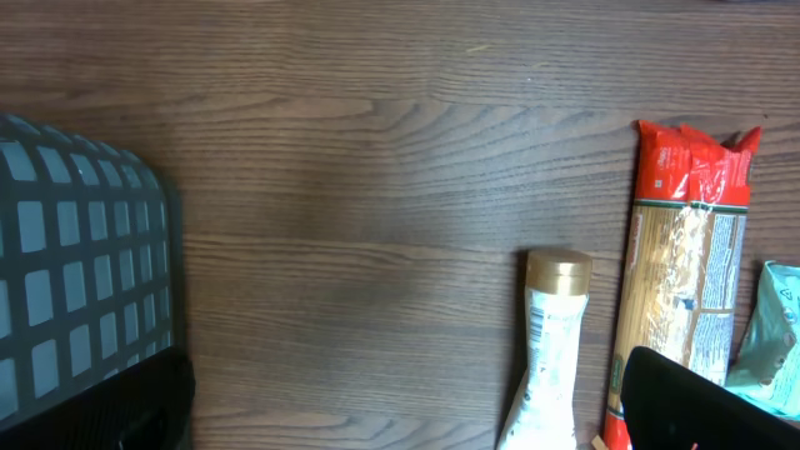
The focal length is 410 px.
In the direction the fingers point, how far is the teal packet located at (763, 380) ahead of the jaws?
165 millimeters
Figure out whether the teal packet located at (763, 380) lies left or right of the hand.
Right
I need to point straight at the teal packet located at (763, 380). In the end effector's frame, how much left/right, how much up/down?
Right: 290 millimeters, down: 181 millimeters
